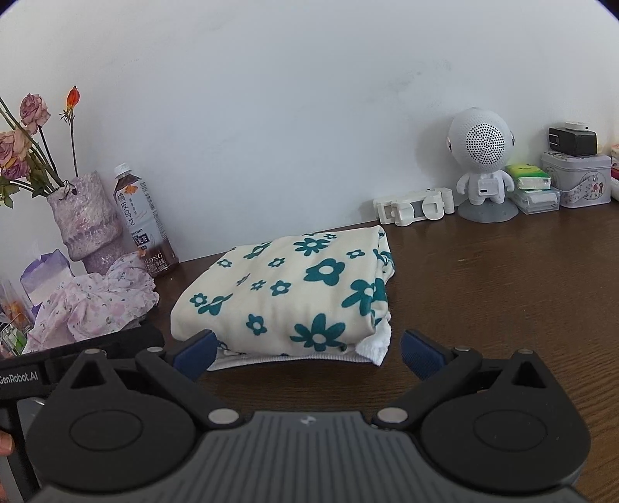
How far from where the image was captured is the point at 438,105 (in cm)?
31.2

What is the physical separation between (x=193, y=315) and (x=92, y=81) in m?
0.56

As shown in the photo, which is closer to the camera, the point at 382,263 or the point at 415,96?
the point at 382,263

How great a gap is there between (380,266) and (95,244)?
520mm

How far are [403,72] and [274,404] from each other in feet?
1.28

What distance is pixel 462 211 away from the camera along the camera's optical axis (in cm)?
32.9

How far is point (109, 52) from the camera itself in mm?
337

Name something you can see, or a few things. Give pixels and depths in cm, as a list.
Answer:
- folded floral garment (294, 294): 18.3 cm

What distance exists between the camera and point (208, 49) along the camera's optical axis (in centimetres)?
32.8

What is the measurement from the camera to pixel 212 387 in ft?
0.67

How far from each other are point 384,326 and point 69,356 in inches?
7.64

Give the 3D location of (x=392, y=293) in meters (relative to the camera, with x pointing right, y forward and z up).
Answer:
(0.072, 0.243, -0.028)

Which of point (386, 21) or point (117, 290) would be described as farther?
point (117, 290)

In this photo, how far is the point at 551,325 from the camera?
0.14 metres

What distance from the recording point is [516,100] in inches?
10.71

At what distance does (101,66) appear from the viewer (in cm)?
35.3

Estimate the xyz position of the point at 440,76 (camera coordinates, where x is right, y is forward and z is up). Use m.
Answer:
(0.170, 0.290, 0.240)

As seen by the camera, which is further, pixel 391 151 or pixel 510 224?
pixel 391 151
